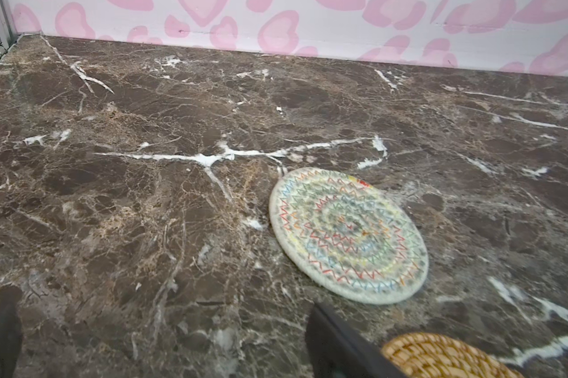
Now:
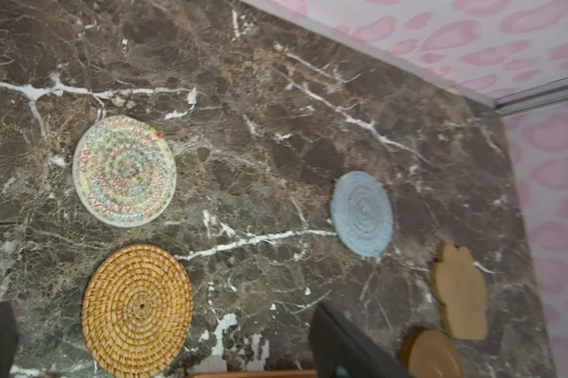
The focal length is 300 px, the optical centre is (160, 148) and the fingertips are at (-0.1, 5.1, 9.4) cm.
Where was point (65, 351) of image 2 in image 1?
out of view
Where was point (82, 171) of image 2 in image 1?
[288, 229]
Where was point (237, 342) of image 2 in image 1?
out of view
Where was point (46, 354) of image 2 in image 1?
out of view
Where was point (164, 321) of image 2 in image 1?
out of view
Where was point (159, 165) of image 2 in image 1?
[383, 215]
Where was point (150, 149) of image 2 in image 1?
[360, 198]
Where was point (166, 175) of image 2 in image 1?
[402, 227]
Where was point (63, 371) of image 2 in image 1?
out of view
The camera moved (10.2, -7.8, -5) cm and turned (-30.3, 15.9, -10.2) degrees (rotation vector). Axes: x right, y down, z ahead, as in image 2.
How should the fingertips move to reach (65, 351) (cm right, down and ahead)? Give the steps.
Match in image 1: out of view, so can't triangulate
Depth ~ 25.4 cm
Right of the camera ~ -8.1 cm
Down from the camera ~ 16.1 cm
From the fingertips = (right, down, depth) - fingertips = (-8.1, 16.1, 25.4) - (-0.1, 5.1, 9.4) = (-8.0, 11.0, 16.0) cm
Between the fingers? no
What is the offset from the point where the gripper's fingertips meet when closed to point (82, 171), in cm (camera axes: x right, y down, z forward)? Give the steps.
Match in image 1: (288, 229)
Lens distortion: small
Without the rotation = (288, 229) rotated by (30.3, -15.9, 10.2) degrees = (195, 79)
Shift in x = 195 - 82 = 113 px
Pixels from centre = 195 - 160 = 35 px
Depth = (focal length * move right - pixels from centre * move ahead) / shift = (300 * 10.2 - 35 * (-5)) / 113 = (3060 - (-175)) / 113 = 3235 / 113 = 28.6 cm
Right of the camera = (x - centre x) * depth / focal length = (82 - 160) * 28.6 / 300 = -7.4 cm
Down from the camera = (y - centre y) * depth / focal length = (171 - 148) * 28.6 / 300 = 2.2 cm
From the fingertips = (right, down, depth) - fingertips = (-7.4, 2.2, 28.6) - (-0.1, 5.1, 9.4) = (-7.3, -2.9, 19.2) cm
Between the fingers? no
